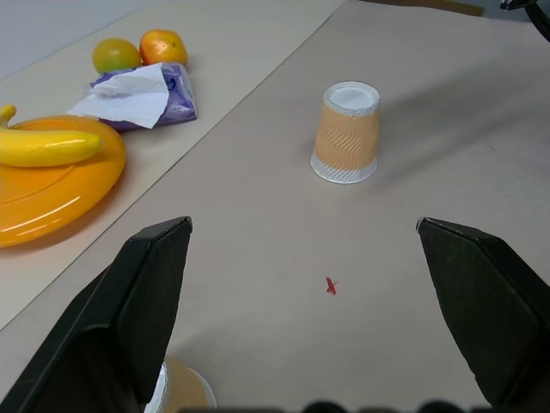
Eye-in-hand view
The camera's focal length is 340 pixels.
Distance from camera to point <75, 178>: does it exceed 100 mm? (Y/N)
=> Y
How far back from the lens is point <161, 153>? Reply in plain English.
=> The range from the camera to point <161, 153> is 400 mm.
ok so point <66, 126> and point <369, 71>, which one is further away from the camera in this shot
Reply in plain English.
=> In this photo, of point <66, 126> and point <369, 71>, the more distant one is point <369, 71>.
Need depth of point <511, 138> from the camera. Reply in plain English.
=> The estimated depth of point <511, 138> from the camera is 385 mm.
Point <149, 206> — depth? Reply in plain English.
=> From the viewpoint of this photo, point <149, 206> is 348 mm away.
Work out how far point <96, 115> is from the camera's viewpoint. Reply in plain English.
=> Point <96, 115> has a depth from the camera of 392 mm.
